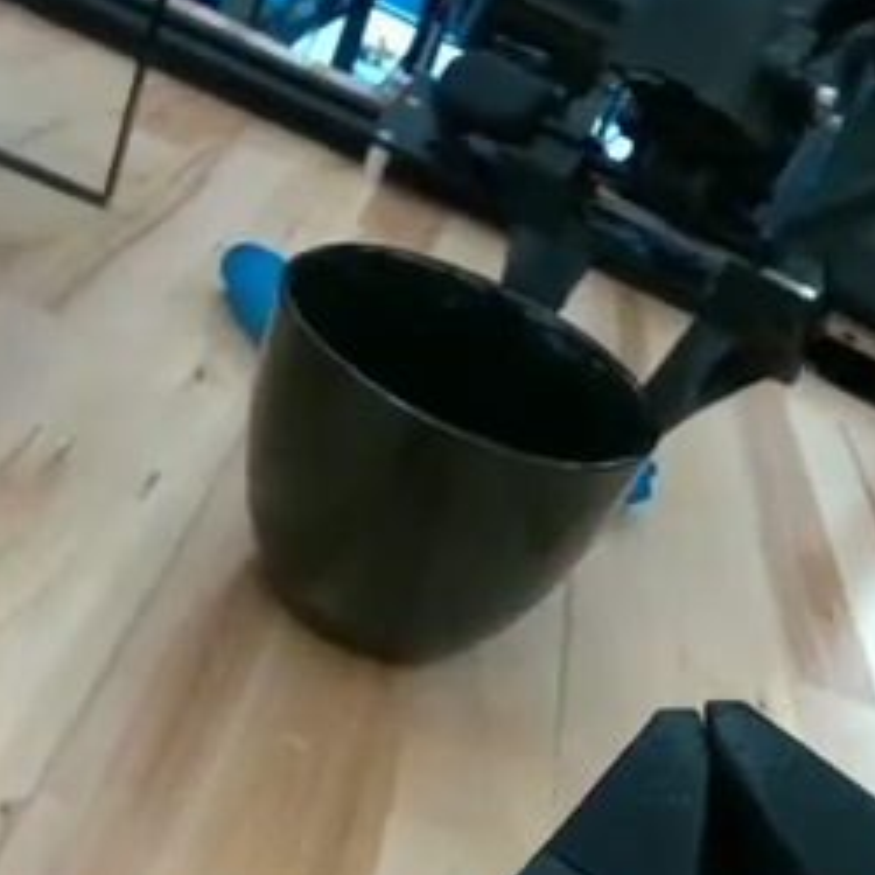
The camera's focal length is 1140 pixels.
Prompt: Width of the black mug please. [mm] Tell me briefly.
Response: About 99 millimeters across.

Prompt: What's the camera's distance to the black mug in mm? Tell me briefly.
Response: 363 millimeters or so.

